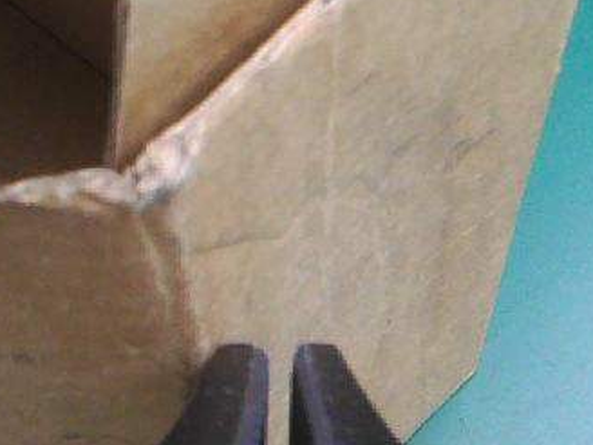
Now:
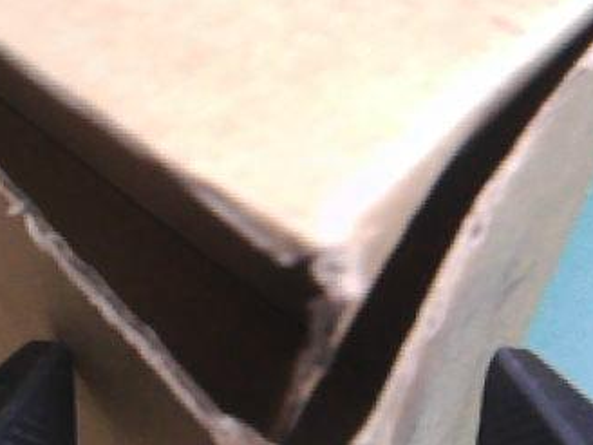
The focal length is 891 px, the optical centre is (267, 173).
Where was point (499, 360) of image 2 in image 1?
on the gripper
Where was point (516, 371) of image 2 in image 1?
on the gripper
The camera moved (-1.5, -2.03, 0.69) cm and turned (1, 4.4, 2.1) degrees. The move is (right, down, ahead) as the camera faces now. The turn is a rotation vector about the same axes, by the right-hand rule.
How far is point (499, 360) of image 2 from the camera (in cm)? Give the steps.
Match in image 1: it moves with the camera, so can't triangulate
Estimated depth ~ 11.3 cm
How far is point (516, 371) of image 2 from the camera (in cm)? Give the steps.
Match in image 1: it moves with the camera, so can't triangulate
Estimated depth ~ 10.9 cm
